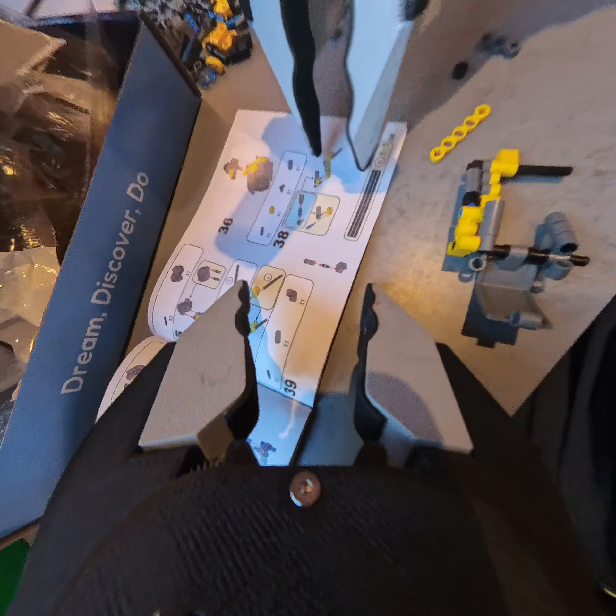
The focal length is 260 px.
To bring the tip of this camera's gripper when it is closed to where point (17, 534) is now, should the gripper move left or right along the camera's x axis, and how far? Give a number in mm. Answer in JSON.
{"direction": "left", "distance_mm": 169}

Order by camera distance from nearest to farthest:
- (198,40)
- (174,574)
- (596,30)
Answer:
(174,574) < (596,30) < (198,40)

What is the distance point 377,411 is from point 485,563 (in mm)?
32

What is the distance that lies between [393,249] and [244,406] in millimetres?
124

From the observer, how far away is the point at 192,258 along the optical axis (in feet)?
0.579

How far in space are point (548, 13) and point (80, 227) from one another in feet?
0.959

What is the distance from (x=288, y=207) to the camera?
6.71 inches

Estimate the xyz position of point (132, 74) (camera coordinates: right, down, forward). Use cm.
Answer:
(-10.5, -14.0, 15.5)

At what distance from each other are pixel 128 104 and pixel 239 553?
22.2cm

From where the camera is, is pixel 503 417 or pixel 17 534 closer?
pixel 503 417

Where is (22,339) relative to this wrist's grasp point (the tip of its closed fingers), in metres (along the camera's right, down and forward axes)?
(-0.177, 0.035, 0.008)

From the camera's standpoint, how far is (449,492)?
0.163 ft

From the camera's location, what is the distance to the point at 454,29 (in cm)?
16.1

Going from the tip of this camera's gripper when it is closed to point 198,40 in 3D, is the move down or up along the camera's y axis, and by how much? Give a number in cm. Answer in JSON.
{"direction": "up", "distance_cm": 20.1}

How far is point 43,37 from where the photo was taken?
13.6 centimetres

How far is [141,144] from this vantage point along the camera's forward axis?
169 mm

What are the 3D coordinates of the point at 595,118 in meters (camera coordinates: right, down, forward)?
(0.150, -0.098, 0.134)

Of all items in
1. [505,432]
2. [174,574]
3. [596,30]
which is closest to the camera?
[174,574]

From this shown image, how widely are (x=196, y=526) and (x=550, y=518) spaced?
2.58 inches

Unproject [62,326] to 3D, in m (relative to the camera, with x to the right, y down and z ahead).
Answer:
(-0.142, 0.011, 0.149)

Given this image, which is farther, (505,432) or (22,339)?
(22,339)

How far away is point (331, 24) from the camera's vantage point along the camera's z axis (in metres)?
0.136

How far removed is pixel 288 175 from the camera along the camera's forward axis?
0.176 m

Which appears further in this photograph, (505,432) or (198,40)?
(198,40)

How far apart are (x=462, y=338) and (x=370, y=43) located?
0.136 m

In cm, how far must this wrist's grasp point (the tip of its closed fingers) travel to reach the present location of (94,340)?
14.4

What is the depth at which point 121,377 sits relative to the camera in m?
0.167
